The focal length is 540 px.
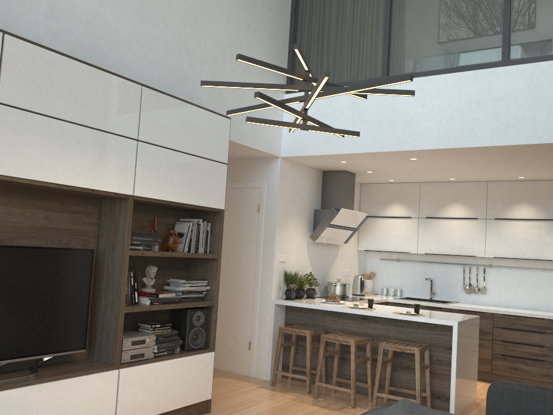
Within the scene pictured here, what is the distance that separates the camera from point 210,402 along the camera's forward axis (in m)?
4.50

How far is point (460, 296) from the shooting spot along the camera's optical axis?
7049 mm

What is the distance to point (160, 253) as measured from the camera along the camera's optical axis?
4.02 meters

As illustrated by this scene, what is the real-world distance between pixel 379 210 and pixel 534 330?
2470 millimetres

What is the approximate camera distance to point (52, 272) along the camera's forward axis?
11.5 ft

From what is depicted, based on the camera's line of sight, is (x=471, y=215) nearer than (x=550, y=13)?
No

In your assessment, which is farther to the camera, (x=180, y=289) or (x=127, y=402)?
(x=180, y=289)

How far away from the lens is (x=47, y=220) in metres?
3.61

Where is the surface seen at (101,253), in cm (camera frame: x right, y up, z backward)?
(-125, -33, -389)

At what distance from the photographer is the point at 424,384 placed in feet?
16.5

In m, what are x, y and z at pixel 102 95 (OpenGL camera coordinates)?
(-1.13, 0.73, -3.57)

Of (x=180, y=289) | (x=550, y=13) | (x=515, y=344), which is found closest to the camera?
(x=180, y=289)

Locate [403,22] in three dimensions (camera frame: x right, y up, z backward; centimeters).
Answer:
(125, 183, -535)

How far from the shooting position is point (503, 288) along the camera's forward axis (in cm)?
677

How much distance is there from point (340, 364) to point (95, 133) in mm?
3423

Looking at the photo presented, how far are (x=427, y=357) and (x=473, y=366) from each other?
0.61 m

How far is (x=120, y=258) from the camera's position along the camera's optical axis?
12.4ft

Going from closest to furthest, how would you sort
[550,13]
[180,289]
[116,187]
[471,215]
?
1. [116,187]
2. [180,289]
3. [550,13]
4. [471,215]

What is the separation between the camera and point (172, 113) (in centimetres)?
409

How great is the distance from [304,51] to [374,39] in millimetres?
826

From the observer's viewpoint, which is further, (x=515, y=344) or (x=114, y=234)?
(x=515, y=344)

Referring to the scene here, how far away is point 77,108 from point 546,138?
12.0 feet

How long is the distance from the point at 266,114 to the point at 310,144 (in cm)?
56
